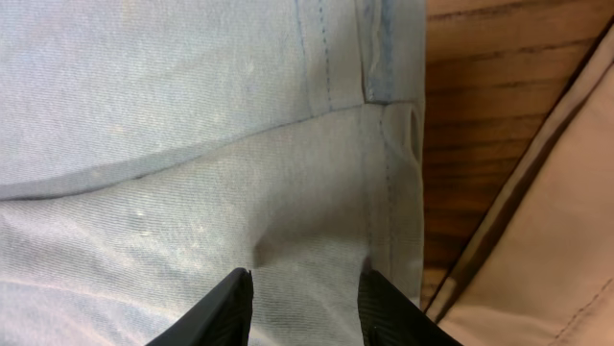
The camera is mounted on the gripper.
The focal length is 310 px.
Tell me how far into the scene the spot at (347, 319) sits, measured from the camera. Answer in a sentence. Seen from the camera, the spot at (347, 319) lies at a depth of 10.3 centimeters.
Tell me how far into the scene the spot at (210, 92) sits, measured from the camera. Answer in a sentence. Seen from the camera, the spot at (210, 92) lies at a depth of 9.8 centimeters.
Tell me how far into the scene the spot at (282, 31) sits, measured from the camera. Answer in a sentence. Seen from the camera, the spot at (282, 31) lies at a depth of 9.0 centimeters.
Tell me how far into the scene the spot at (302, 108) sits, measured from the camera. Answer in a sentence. Seen from the camera, the spot at (302, 108) lies at a depth of 9.2 centimeters.
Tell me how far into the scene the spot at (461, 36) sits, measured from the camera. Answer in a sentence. Seen from the camera, the spot at (461, 36) lies at a depth of 7.8 centimeters.
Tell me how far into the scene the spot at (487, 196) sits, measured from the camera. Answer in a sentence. Seen from the camera, the spot at (487, 196) lies at a depth of 8.8 centimeters.
